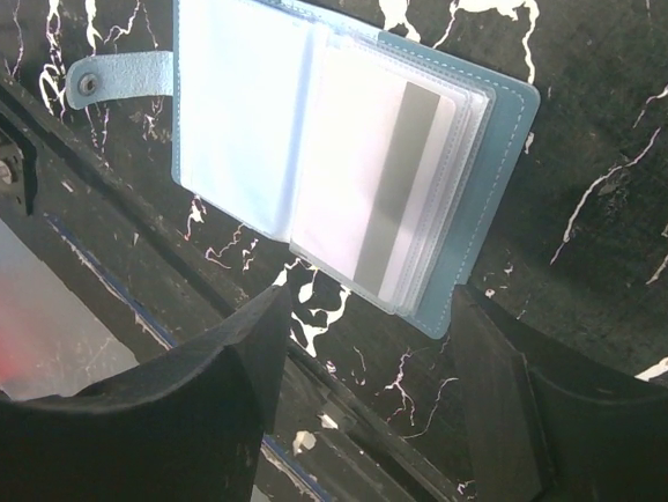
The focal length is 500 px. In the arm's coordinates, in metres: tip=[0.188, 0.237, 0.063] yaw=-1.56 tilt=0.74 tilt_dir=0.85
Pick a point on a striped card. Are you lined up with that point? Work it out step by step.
Striped card: at (383, 190)
Where the gripper would land if it went straight down: (434, 244)
Offset right in the picture ≈ -0.022 m
Offset up in the picture ≈ 0.017 m
Picture right, in the arm's axes = (cos(yaw), sin(yaw)) = (cos(-1.56), sin(-1.56)) = (0.011, -1.000)
Picture up, in the arm's axes = (-sin(yaw), cos(yaw)) = (1.000, 0.011)
Move = offset right * picture right + offset up * picture up = -0.022 * (0.011, -1.000) + 0.017 * (1.000, 0.011) = (0.017, 0.022) m
Target = tip + move = (0.188, 0.237) + (0.017, 0.022) = (0.205, 0.259) m
Length of the move = sqrt(0.017^2 + 0.022^2) = 0.028 m
Lined up (within 0.02 m)? 0.028 >= 0.02, so no
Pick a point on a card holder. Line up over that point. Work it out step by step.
Card holder: at (349, 178)
Where the gripper would land if it went straight down: (434, 244)
Offset right in the picture ≈ -0.036 m
Offset up in the picture ≈ 0.018 m
Picture right, in the arm's axes = (cos(yaw), sin(yaw)) = (cos(-1.56), sin(-1.56)) = (0.011, -1.000)
Picture up, in the arm's axes = (-sin(yaw), cos(yaw)) = (1.000, 0.011)
Move = offset right * picture right + offset up * picture up = -0.036 * (0.011, -1.000) + 0.018 * (1.000, 0.011) = (0.018, 0.036) m
Target = tip + move = (0.188, 0.237) + (0.018, 0.036) = (0.206, 0.273) m
Length of the move = sqrt(0.018^2 + 0.036^2) = 0.040 m
Lined up before moving (within 0.02 m)? 0.040 >= 0.02, so no
